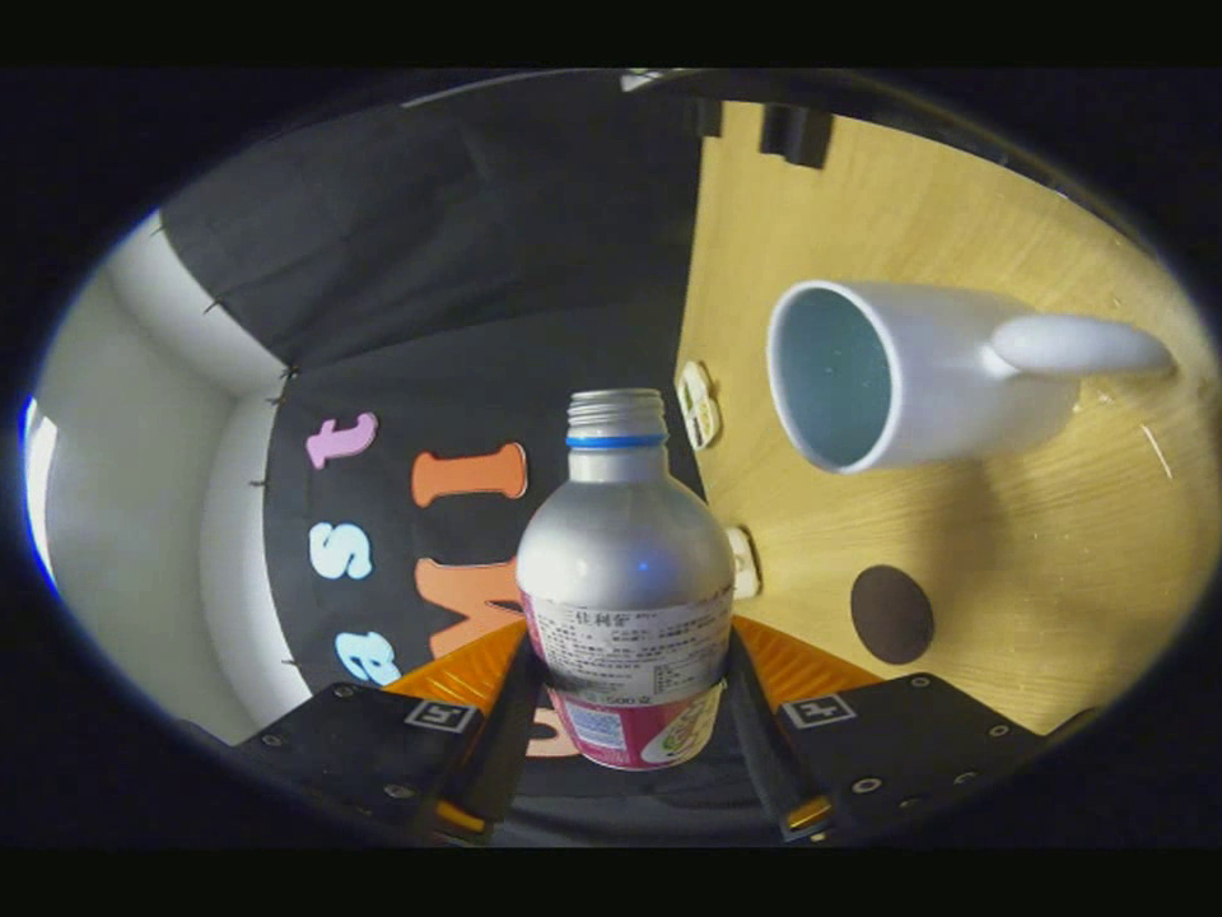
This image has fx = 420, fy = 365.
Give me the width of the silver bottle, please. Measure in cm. 5.9 centimeters.
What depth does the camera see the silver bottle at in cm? 9.6 centimeters.
